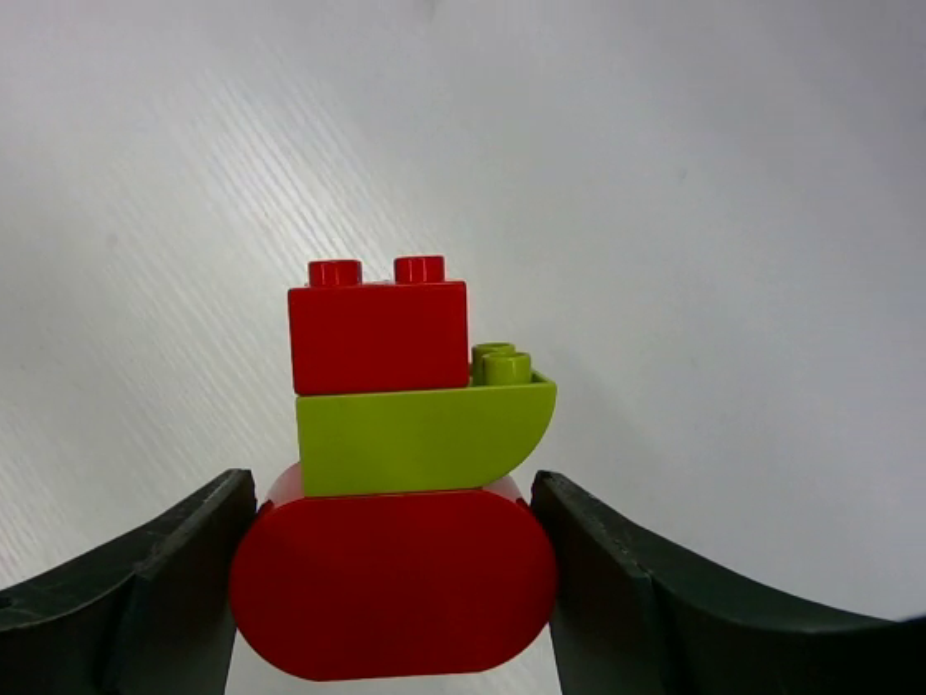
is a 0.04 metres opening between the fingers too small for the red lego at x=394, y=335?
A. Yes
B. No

B. No

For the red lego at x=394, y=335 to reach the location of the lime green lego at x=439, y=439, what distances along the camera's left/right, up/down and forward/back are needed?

right 0.008 metres / down 0.018 metres / forward 0.002 metres

